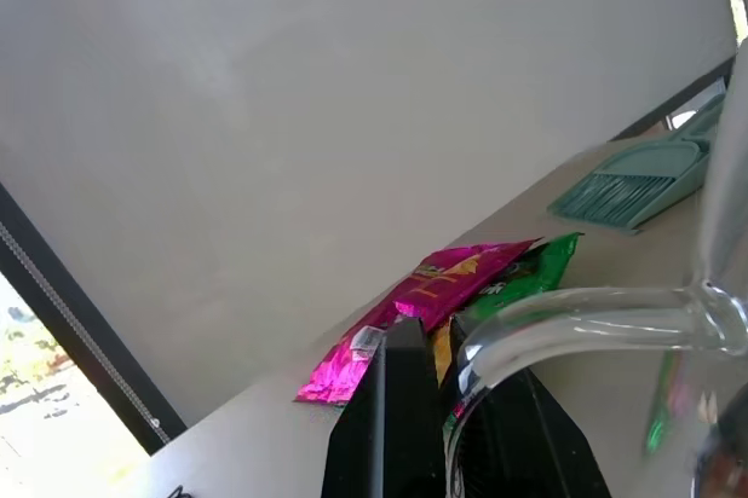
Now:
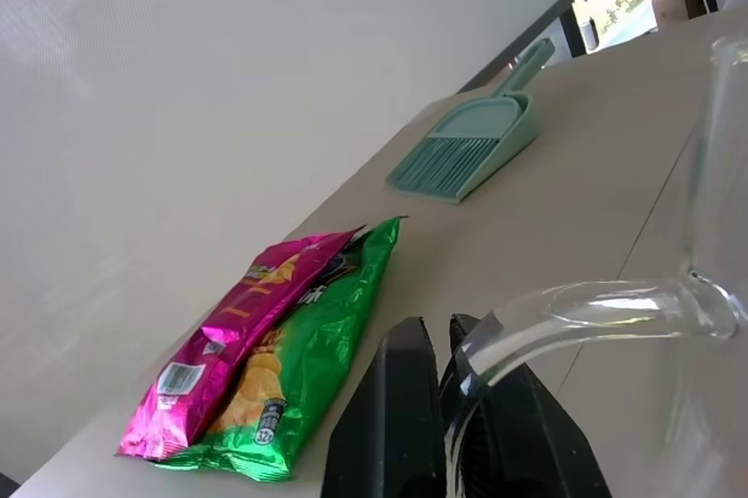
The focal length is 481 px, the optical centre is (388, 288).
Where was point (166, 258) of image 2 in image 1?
[333, 253]
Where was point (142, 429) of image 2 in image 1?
[325, 380]
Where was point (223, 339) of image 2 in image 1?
[413, 312]
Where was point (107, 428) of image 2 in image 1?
[281, 382]
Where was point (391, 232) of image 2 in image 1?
[569, 245]
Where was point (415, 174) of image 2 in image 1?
[581, 204]
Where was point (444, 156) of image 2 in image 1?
[614, 190]
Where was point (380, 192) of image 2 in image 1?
[542, 218]
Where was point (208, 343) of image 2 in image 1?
[399, 315]
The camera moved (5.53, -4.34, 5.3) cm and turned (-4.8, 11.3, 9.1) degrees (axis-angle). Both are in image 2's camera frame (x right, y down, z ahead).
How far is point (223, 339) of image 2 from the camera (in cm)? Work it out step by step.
Same point in image 1: (413, 312)
Lens distortion: small
Without the rotation = (413, 312) rotated by (4.8, -11.3, -9.1) degrees = (318, 275)
Disparity in x = 318 - 223 = 95 px
Pixels from centre = 318 - 388 = -70 px
Depth = (focal length · move right - pixels from centre · move ahead) / disparity = (481 · 5.53 - (-70) · 5.3) / 95 = (2659.93 - (-371)) / 95 = 3030.93 / 95 = 31.9 cm
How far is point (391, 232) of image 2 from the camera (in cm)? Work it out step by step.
Same point in image 1: (569, 245)
Lens distortion: small
Without the rotation = (569, 245) rotated by (4.8, -11.3, -9.1) degrees = (457, 187)
Disparity in x = 457 - 391 = 66 px
Pixels from centre = 457 - 388 = 69 px
Depth = (focal length · move right - pixels from centre · move ahead) / disparity = (481 · 5.53 - 69 · 5.3) / 66 = (2659.93 - 365.7) / 66 = 2294.23 / 66 = 34.8 cm
